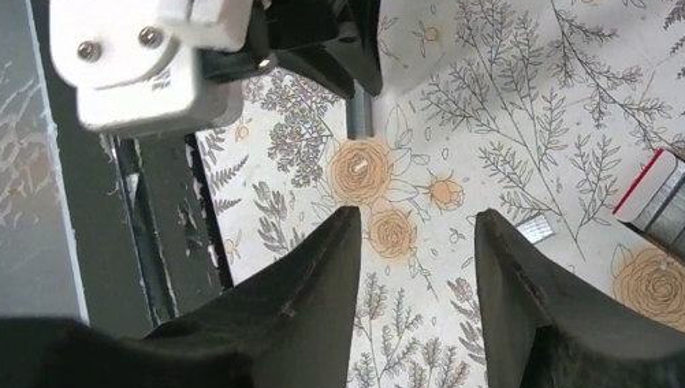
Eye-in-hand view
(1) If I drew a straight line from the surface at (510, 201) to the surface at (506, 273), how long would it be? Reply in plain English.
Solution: The vector from the surface at (510, 201) to the surface at (506, 273) has a length of 20.8 cm.
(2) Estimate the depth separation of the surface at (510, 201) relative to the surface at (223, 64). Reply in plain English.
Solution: The front-to-back separation from the surface at (223, 64) back to the surface at (510, 201) is 13.4 cm.
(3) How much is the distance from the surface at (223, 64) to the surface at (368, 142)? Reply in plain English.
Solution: A straight line from the surface at (223, 64) to the surface at (368, 142) would be 18.6 cm long.
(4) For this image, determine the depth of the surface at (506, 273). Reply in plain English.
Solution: The depth of the surface at (506, 273) is 9.8 cm.
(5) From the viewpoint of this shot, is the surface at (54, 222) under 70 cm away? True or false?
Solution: True.
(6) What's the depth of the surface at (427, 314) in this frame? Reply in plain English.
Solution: The surface at (427, 314) lies at roughly 31.7 cm from the camera.
